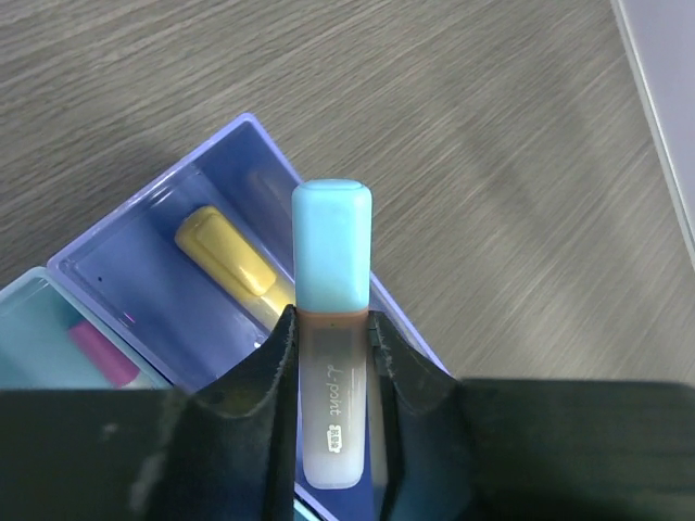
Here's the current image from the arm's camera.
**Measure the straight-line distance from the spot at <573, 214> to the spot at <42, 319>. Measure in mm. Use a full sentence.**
The actual distance between the spot at <573, 214> and the spot at <42, 319> is close to 351mm.

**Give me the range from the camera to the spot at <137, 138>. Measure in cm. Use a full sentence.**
The range from the camera to the spot at <137, 138> is 18.3cm.

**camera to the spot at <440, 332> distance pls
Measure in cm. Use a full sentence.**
Relative to the camera, the spot at <440, 332> sits at a depth of 27.2cm.

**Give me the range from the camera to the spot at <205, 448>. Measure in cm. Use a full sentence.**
The spot at <205, 448> appears at a camera distance of 4.4cm.

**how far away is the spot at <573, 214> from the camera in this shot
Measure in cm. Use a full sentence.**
The spot at <573, 214> sits 33.7cm from the camera.

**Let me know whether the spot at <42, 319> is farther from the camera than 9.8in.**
no

